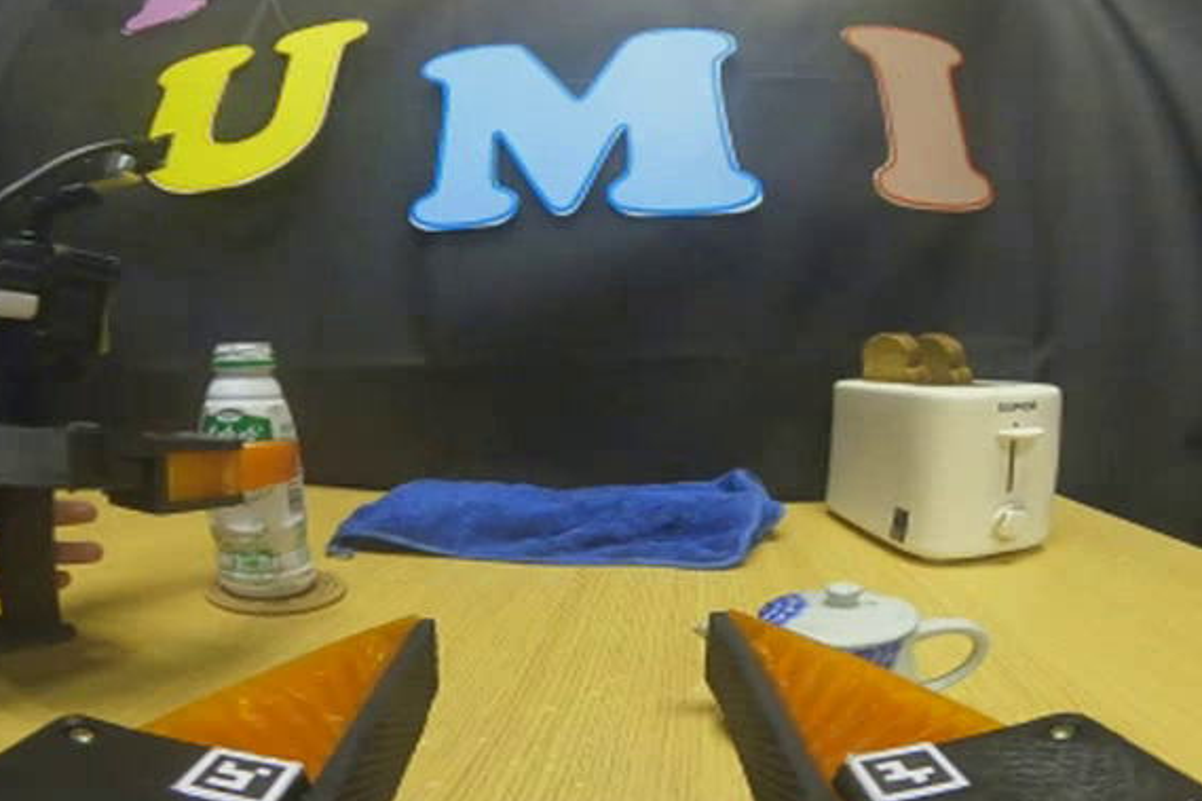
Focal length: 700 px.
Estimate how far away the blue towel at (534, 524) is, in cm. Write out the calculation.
Real span ≈ 36.0 cm
Endpoints: (336, 531), (779, 517)
Span in pixels = √((779 - 336)² + (531 - 517)²) = 443 px
Distance from the camera = focal length · real span / span in pixels = 700 · 36.0 / 443 = 56.9 cm
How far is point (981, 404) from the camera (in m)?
0.391
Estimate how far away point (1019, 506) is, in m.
0.397
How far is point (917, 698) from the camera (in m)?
0.096
